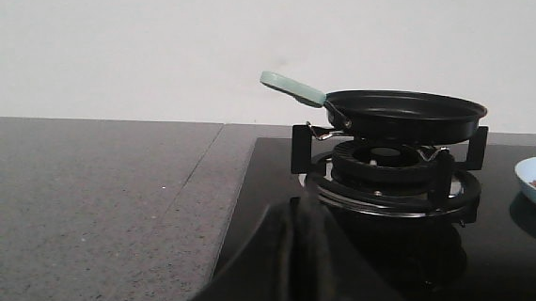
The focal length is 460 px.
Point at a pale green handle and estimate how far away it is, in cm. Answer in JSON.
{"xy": [312, 97], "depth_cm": 41.7}
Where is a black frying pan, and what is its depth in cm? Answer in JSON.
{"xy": [406, 127], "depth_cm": 39.4}
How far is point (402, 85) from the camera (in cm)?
73.4
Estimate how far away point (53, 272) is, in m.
0.315
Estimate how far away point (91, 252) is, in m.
0.342
